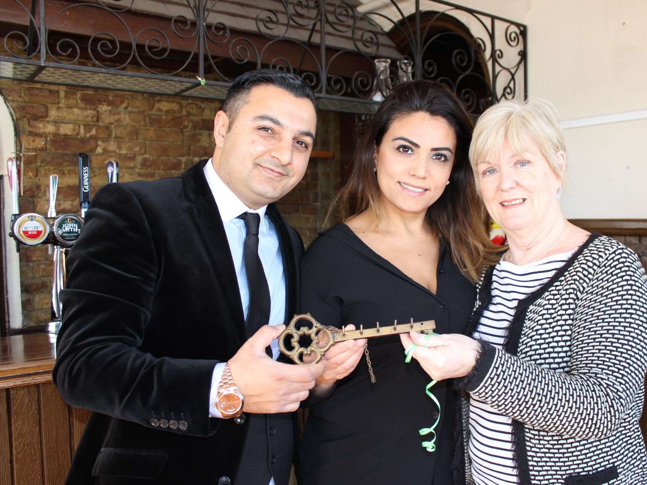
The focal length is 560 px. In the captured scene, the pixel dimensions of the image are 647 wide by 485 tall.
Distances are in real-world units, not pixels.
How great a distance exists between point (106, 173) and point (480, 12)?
9.67ft

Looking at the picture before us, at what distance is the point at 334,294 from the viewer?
180 cm

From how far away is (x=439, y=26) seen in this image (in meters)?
4.50

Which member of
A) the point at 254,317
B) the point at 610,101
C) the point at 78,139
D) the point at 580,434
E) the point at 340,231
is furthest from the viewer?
the point at 78,139

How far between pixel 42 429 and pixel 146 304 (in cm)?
98

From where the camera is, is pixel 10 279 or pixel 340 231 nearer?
pixel 340 231

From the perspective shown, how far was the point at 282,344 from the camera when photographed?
1369 millimetres

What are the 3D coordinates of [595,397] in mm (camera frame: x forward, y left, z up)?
(1262, -617, -353)

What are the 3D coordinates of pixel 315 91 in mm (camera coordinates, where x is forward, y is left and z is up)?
(3195, 47, 870)

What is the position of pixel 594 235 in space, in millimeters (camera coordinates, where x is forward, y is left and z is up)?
(1543, -751, 20)

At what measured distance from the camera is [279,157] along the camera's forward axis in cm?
170

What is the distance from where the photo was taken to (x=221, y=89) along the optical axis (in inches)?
116

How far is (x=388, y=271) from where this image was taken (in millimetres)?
1830

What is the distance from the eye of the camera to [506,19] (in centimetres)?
385

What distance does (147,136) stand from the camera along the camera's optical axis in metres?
4.50

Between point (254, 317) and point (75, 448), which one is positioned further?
point (75, 448)

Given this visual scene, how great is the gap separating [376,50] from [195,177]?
2104 millimetres

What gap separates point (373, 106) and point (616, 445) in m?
2.50

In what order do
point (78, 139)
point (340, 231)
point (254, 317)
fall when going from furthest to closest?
point (78, 139) → point (340, 231) → point (254, 317)

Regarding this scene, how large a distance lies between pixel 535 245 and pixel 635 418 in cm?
52

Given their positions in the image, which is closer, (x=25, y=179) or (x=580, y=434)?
(x=580, y=434)

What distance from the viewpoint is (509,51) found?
158 inches

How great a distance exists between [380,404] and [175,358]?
0.68m
